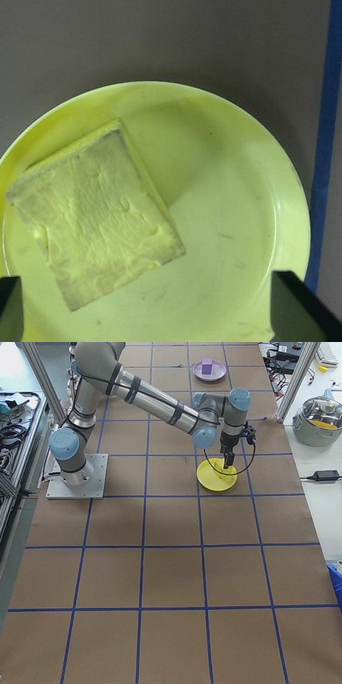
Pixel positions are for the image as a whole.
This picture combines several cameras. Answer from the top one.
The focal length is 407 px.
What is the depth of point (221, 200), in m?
0.23
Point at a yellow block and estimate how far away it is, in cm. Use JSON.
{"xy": [98, 214], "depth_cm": 17.5}
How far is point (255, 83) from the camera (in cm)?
22.9
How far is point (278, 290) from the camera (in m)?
0.14
